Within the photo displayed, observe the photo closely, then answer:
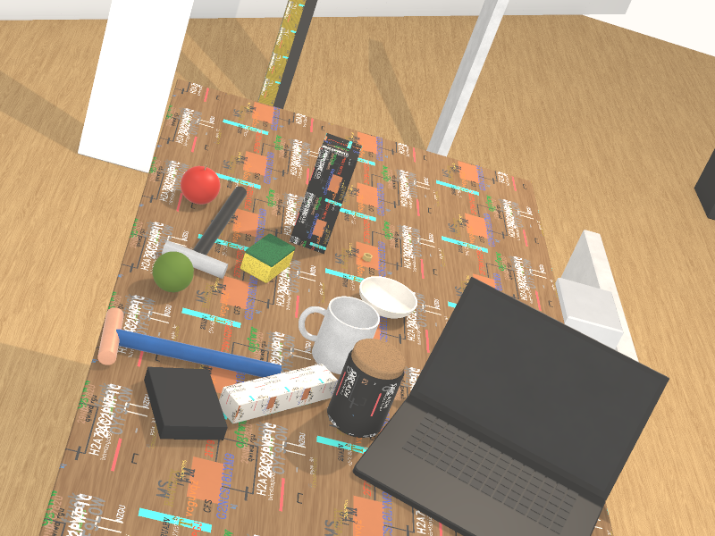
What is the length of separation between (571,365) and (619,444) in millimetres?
141

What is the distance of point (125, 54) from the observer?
144.91 inches

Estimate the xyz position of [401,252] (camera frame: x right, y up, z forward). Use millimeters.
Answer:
(84, 30, 2439)

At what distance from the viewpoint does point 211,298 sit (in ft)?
6.945

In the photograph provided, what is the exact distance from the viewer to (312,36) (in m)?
5.190

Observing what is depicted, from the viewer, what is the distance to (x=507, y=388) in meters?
2.025

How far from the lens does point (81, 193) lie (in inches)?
144.87

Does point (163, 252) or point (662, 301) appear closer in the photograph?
point (163, 252)

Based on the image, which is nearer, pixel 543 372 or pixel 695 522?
pixel 543 372

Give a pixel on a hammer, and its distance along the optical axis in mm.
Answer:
(173, 349), 1940 mm

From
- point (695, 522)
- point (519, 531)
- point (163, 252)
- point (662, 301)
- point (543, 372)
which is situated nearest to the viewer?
point (519, 531)

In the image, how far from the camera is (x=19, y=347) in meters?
3.035

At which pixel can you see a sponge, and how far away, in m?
(267,257), 2.197 m

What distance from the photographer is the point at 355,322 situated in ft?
6.878

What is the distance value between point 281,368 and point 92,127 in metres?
2.027

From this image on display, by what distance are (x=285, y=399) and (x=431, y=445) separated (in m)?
0.234

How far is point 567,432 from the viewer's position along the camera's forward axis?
6.566ft

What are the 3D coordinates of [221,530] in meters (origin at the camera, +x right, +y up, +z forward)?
(-0.179, -0.345, 1.688)

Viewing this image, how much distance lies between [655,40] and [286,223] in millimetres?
4621
